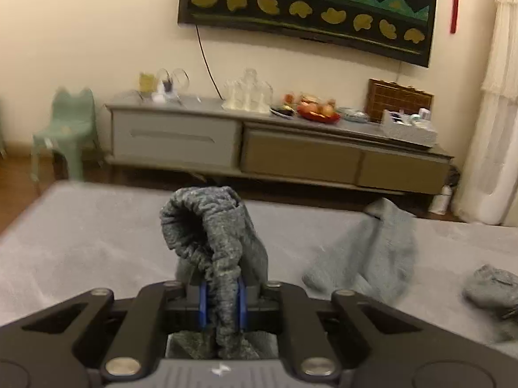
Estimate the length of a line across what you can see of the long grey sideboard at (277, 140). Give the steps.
True span ≈ 30.1 cm
Edge pixels: (274, 179), (280, 117)
Span in the image = √((280 - 274)² + (179 - 117)²) = 62 px
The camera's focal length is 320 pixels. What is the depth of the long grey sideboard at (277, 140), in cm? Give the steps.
Distance = focal length × true span / span in the image = 320 × 30.1 / 62 = 155.4 cm
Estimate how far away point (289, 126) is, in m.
1.441
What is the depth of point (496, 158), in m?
1.316
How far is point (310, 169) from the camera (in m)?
1.505
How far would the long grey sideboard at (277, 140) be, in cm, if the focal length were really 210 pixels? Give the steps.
Distance = focal length × true span / span in the image = 210 × 30.1 / 62 = 102.0 cm
